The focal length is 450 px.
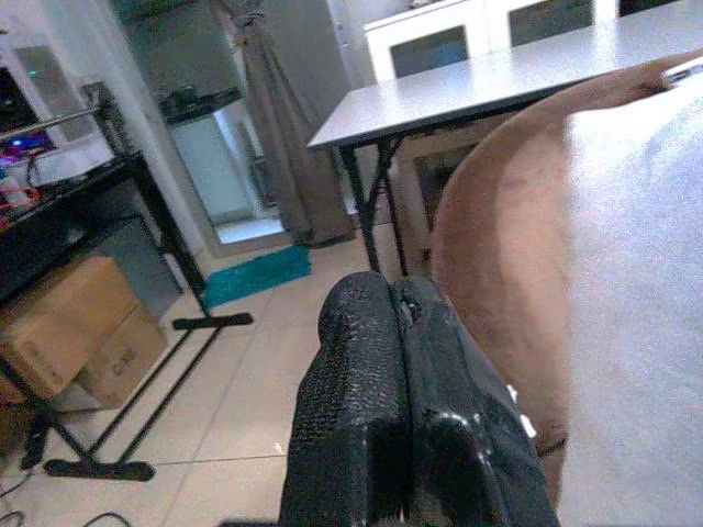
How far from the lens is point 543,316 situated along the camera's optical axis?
0.55 metres

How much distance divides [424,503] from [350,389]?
1.9cm

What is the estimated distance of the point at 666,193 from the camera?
267 mm

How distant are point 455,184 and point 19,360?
4.014 ft

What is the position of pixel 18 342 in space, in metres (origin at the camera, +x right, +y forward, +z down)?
(-0.895, 1.163, 0.211)

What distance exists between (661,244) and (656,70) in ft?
1.93

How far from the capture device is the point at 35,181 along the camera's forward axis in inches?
54.24

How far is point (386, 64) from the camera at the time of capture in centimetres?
134.9

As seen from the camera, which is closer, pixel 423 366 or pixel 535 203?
pixel 423 366

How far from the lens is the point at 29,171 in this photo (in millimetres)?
1371

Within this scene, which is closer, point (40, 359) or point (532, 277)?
point (532, 277)

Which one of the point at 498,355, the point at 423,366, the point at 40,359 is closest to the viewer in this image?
the point at 423,366

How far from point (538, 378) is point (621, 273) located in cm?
27.3

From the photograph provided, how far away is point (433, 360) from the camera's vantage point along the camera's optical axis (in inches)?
2.54

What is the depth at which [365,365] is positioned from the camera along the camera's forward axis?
64mm

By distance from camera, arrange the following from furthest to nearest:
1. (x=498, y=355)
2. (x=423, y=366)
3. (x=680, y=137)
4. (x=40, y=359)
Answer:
(x=40, y=359), (x=498, y=355), (x=680, y=137), (x=423, y=366)

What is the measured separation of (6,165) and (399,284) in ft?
5.63

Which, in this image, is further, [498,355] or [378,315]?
[498,355]

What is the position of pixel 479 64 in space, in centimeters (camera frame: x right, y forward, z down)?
(31.4, 116.9, -51.6)

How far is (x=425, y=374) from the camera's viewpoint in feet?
0.21

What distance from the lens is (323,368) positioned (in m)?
0.07

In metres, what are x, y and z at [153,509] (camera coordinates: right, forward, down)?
(-0.496, 1.068, 0.598)
